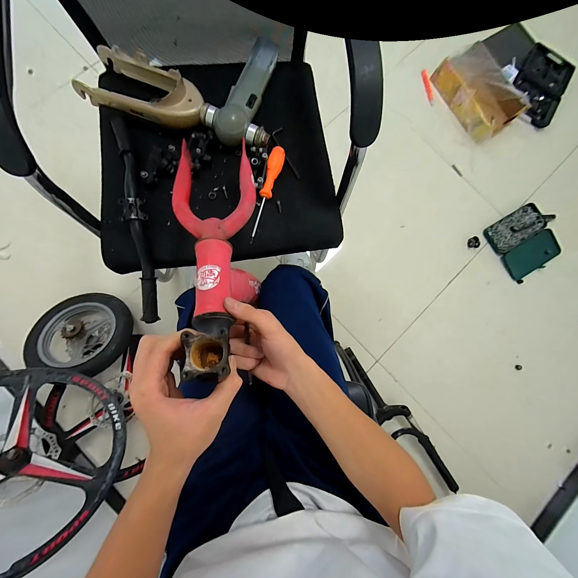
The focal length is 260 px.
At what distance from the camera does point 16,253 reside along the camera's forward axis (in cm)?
92.8

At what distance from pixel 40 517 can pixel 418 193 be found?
5.622ft

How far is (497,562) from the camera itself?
0.217 metres

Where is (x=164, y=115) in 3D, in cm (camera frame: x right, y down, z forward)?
(-24.0, -33.4, 49.8)

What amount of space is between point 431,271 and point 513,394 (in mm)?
552

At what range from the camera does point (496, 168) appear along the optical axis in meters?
1.100

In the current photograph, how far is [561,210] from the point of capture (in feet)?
3.502

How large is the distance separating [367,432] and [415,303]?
781 millimetres

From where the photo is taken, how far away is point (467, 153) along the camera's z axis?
1041 millimetres

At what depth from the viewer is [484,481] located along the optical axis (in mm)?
1013

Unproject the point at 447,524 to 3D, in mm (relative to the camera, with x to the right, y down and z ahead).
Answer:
(153, 228, 251)

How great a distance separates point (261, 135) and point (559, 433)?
140.6 cm

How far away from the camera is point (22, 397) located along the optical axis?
0.640 meters

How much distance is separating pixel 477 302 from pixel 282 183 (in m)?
0.945

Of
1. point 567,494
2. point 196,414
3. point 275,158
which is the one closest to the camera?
point 196,414

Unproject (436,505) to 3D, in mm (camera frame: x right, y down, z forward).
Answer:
(156, 229, 274)

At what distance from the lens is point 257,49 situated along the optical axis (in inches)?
21.65

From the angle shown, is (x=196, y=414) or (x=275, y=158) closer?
(x=196, y=414)

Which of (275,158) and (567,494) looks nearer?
(275,158)

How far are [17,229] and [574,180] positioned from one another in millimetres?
2152

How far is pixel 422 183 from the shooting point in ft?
3.537

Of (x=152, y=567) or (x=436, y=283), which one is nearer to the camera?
(x=152, y=567)

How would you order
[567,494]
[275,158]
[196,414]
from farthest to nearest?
[567,494] → [275,158] → [196,414]
